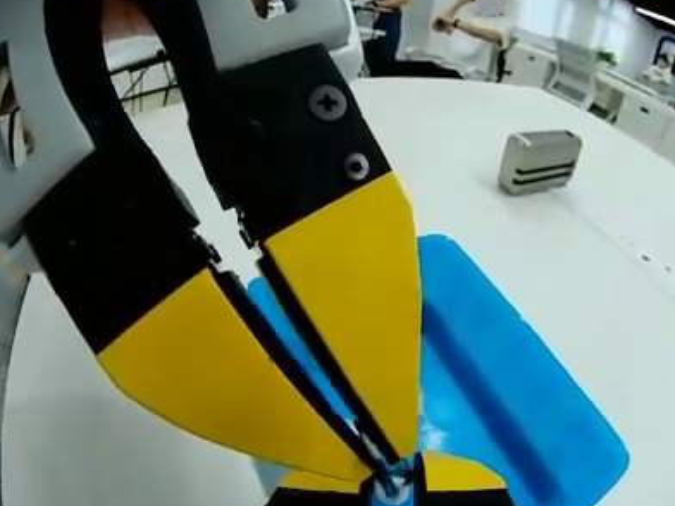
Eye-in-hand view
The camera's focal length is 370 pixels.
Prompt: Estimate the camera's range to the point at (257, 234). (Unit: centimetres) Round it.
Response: around 5 centimetres

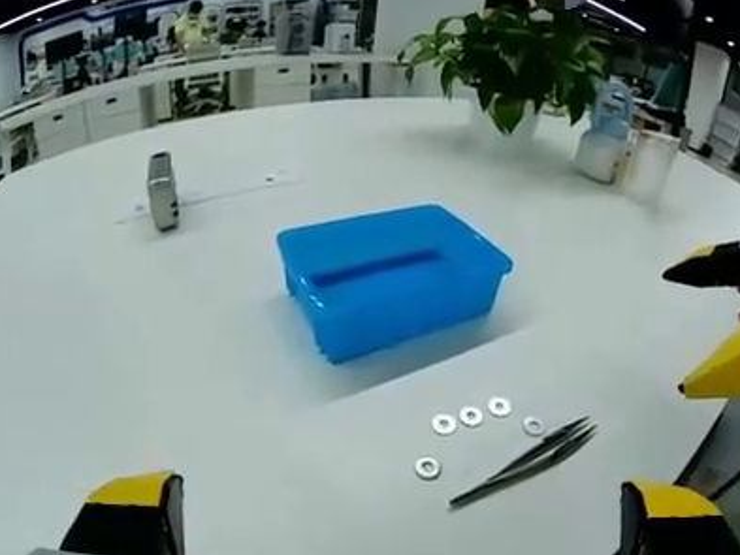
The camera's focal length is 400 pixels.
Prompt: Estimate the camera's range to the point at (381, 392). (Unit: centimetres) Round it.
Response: around 27 centimetres

